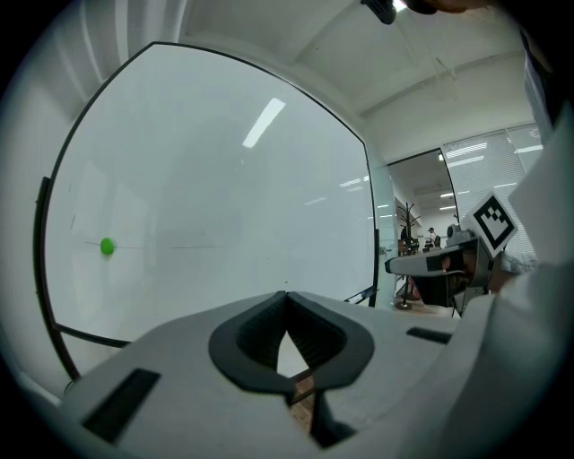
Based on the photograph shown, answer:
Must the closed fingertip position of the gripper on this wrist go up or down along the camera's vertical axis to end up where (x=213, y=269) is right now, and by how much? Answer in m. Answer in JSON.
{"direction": "down", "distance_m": 0.033}

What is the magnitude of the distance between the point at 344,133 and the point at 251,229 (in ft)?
2.34

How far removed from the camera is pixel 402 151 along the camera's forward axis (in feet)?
5.52

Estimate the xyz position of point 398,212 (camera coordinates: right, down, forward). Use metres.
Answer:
(1.995, -0.252, 1.985)

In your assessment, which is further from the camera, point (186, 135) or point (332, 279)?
point (332, 279)

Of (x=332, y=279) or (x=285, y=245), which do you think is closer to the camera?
(x=285, y=245)

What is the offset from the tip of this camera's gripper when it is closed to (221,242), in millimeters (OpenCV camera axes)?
(-138, -20, 152)

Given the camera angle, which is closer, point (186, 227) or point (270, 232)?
point (186, 227)

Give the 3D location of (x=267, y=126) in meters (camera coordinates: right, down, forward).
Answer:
(-0.052, -0.291, 0.343)

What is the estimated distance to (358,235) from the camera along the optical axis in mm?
561

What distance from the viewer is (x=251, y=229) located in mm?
299

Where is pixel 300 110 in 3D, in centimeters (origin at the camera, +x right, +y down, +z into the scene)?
(5.6, -44.7, 42.9)

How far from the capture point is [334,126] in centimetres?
56.0

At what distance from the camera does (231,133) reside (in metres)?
0.28

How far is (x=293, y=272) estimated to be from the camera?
0.35 meters

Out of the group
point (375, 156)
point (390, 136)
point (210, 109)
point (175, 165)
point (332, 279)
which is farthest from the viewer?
point (390, 136)

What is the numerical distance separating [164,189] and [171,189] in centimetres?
1.4

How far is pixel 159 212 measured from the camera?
0.20 metres

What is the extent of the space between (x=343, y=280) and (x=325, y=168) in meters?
0.43

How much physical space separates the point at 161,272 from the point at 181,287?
0.151 feet

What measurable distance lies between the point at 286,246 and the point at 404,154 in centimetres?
266.3

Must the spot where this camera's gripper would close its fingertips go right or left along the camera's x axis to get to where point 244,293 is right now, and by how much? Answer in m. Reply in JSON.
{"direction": "left", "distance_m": 0.099}

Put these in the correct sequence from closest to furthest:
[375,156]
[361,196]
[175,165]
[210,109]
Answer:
[175,165], [210,109], [361,196], [375,156]

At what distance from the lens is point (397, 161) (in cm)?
176.6

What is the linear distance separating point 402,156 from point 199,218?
279.6cm

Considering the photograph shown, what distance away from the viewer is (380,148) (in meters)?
1.96

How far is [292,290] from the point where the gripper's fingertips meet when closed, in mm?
265
